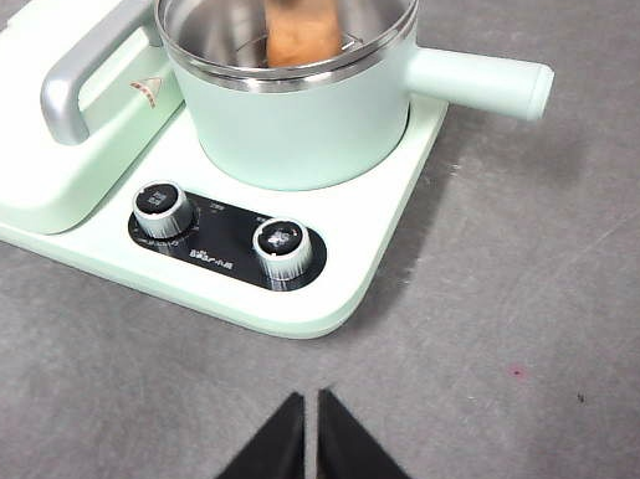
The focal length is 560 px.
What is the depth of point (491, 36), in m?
0.53
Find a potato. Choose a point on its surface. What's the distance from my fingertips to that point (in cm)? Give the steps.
Where the fingertips would meet: at (312, 410), depth ≈ 12.3 cm
Potato: at (301, 31), depth ≈ 33.5 cm
Ahead = object depth − fingertip depth = 33.5 − 12.3 = 21.2 cm
Right of the fingertips ≈ -0.5 cm
Down from the fingertips ≈ -17.6 cm
Distance = √(ahead² + right² + down²) = √(21.2² + (-0.5)² + (-17.6)²) = 27.6 cm
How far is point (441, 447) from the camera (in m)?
0.32
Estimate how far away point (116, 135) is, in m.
0.37
